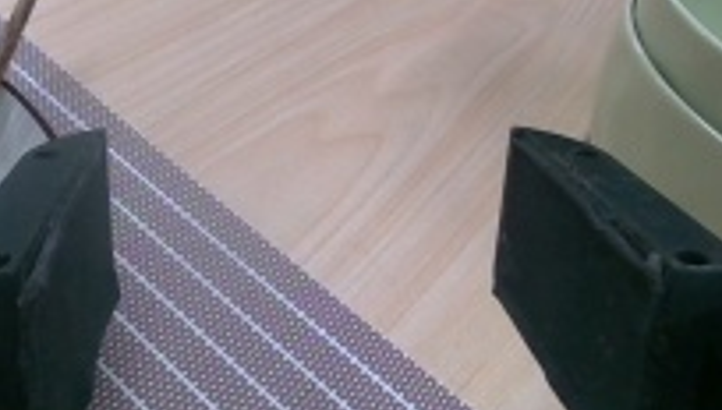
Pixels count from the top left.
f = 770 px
Prompt: What depth does the camera see pixel (x=596, y=217) at in cm? A rough figure will do. Format: JSON
Response: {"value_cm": 8}

Prompt: i need the depth for pixel (x=398, y=51)
[cm] A rough figure will do. Format: JSON
Response: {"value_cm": 32}

Prompt: What is the direct line distance between pixel (x=398, y=51) and pixel (x=391, y=111) in cm? A rough figure will do. Format: JSON
Response: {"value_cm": 4}

Prompt: How far is pixel (x=702, y=397) located from pixel (x=596, y=217) in cm? A rough figure will do. Format: JSON
Response: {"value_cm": 2}

